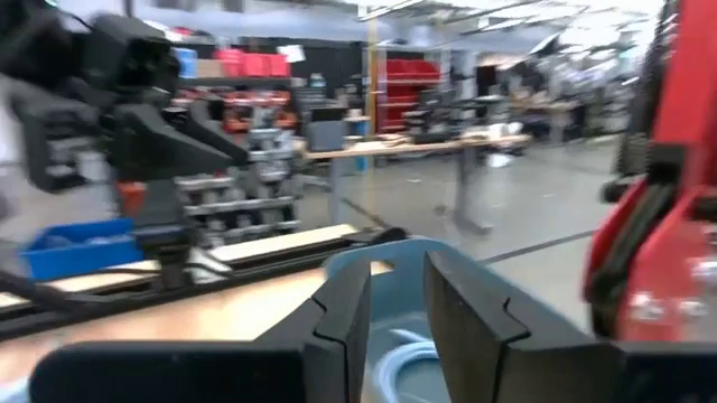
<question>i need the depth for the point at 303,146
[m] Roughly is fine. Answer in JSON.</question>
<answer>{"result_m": 2.48}</answer>
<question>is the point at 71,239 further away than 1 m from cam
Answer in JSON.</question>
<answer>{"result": true}</answer>
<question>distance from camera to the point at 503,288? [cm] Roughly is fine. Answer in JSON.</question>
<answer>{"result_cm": 41}</answer>
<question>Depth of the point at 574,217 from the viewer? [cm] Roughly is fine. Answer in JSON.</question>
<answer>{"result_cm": 341}</answer>
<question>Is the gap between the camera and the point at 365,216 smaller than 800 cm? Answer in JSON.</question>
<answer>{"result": true}</answer>
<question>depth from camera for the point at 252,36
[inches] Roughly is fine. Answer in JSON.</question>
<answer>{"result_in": 176}</answer>
